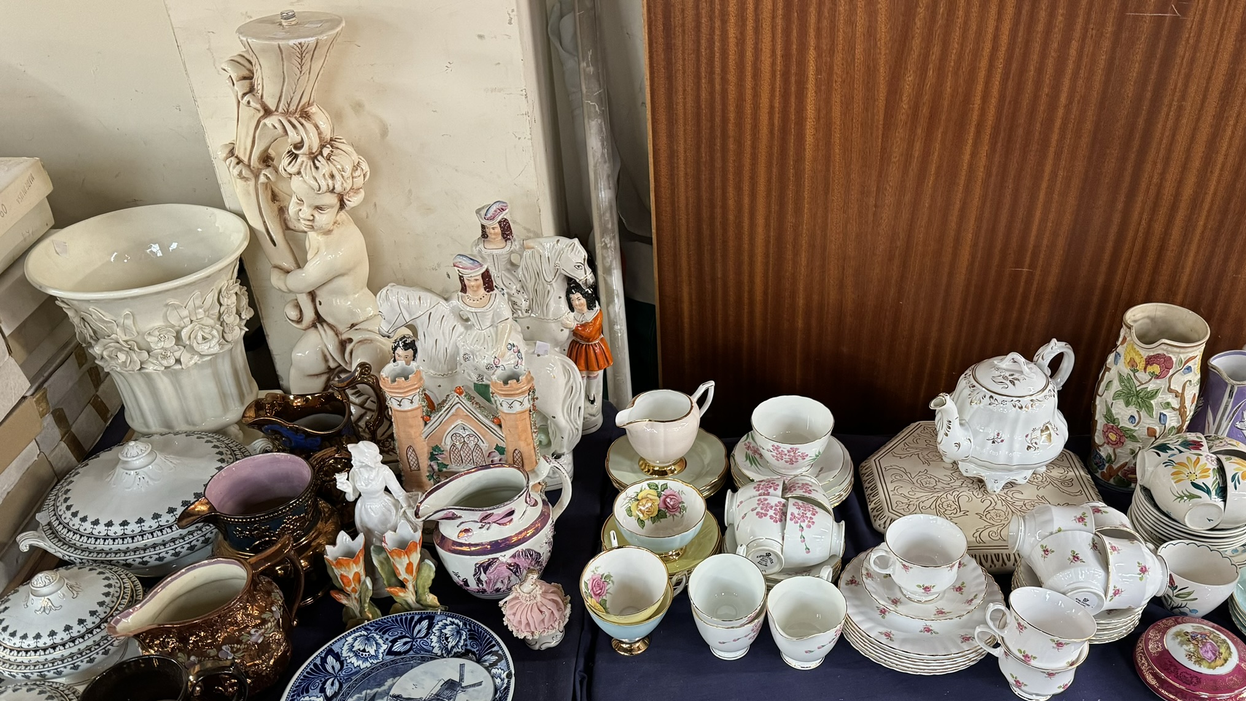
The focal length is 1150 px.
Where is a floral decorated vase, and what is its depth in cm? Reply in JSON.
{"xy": [156, 310], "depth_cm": 144.1}
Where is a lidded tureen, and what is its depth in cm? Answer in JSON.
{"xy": [134, 504], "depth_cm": 137.8}
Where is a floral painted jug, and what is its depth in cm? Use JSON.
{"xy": [1145, 387], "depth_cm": 151.3}
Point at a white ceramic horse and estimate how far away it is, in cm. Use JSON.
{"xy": [452, 372], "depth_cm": 151.6}
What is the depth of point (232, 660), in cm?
125.4
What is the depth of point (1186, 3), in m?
1.396
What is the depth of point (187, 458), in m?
1.435
